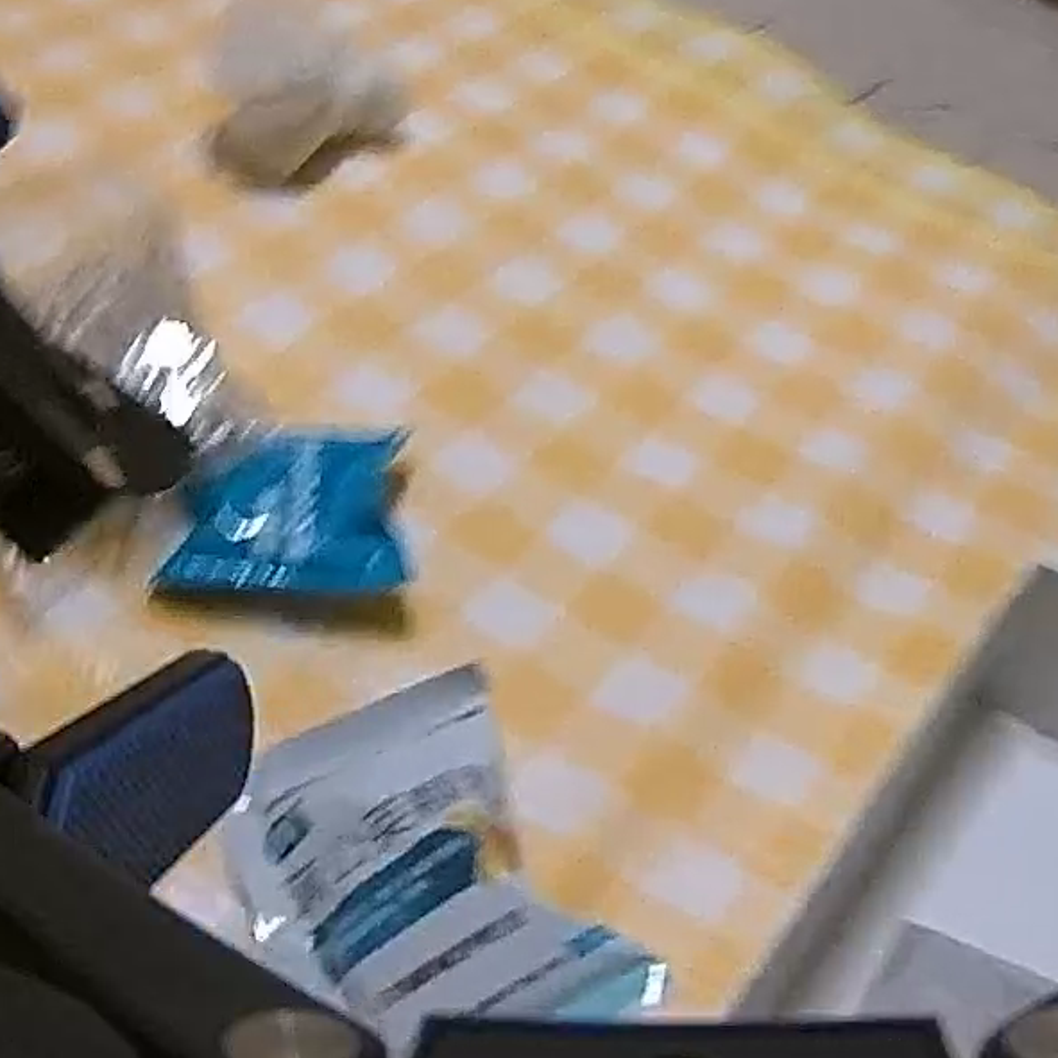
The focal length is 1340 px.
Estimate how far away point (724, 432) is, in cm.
41.1
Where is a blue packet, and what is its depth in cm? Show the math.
Location: (290, 514)
Edges: (187, 513), (392, 515)
Size in pixels = sqrt((392 - 187)^2 + (515 - 513)^2) = 205 px
Physical size: about 5.2 cm
Depth = focal length * physical size / size in pixels = 1340 * 5.2 / 205 = 34.0 cm
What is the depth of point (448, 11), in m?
0.564
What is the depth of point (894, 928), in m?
0.276
